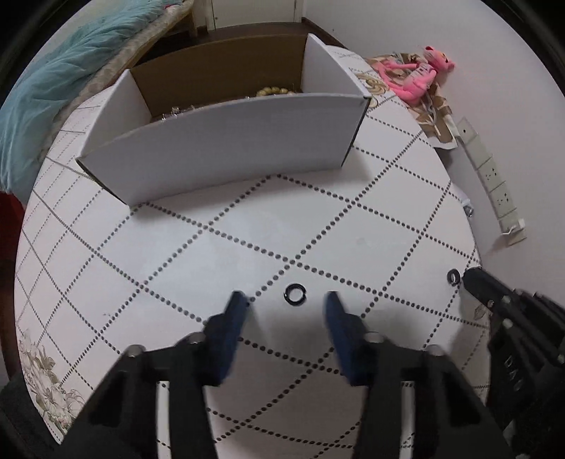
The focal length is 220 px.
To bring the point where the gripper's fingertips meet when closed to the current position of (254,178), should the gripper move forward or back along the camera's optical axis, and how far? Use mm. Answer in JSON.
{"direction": "forward", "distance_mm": 27}

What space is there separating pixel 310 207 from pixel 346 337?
0.096 meters

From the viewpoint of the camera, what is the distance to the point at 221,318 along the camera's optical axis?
91mm

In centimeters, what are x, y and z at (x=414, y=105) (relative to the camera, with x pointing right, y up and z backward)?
(48.2, 49.8, -58.1)

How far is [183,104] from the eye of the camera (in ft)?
0.589

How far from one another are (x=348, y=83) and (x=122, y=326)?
0.755ft

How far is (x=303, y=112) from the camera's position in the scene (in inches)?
4.06

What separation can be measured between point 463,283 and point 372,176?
0.119 meters

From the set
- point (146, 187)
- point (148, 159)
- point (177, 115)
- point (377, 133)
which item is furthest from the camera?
point (377, 133)

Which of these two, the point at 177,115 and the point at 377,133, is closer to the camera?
the point at 177,115

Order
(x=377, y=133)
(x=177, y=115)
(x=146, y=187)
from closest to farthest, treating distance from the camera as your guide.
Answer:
(x=177, y=115)
(x=146, y=187)
(x=377, y=133)

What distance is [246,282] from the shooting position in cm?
13.3

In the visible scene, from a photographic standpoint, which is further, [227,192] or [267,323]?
[227,192]

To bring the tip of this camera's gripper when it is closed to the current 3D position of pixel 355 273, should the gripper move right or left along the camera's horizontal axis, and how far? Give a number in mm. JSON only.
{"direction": "right", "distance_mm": 48}

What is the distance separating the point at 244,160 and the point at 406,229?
13.1 centimetres

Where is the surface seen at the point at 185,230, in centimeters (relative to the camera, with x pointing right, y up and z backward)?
(-7.0, 0.7, -14.2)

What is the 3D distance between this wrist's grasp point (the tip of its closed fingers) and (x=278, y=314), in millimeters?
12

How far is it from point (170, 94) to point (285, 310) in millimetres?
228

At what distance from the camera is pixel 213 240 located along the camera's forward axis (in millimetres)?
141

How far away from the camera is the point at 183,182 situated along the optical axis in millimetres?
139

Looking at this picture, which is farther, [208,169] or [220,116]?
[208,169]

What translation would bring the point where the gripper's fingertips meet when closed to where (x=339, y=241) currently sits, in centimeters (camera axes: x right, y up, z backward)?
(3.8, 3.3, -1.4)

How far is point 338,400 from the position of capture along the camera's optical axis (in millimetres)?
109

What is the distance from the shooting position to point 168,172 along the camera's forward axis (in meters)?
0.124

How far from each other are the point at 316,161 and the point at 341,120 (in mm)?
43

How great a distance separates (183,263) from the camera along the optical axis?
0.135 meters

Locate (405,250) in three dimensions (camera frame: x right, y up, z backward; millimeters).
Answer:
(91, -8, -144)
